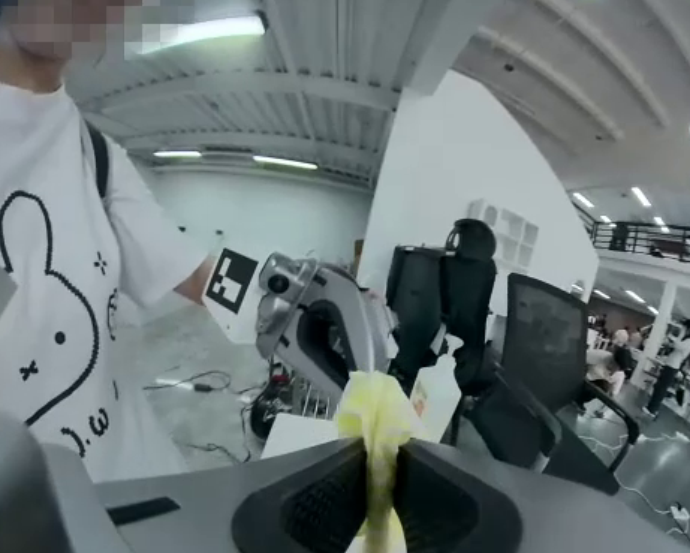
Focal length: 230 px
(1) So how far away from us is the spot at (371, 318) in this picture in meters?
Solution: I'd estimate 0.16m.
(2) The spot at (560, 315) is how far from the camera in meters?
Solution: The spot at (560, 315) sits about 0.65m away.
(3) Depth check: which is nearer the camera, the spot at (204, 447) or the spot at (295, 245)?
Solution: The spot at (204, 447) sits closer.
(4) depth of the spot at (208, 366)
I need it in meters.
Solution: Close to 1.85m.
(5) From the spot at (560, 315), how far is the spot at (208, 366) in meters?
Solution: About 2.52m apart.
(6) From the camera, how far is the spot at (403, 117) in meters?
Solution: It's about 1.67m away.
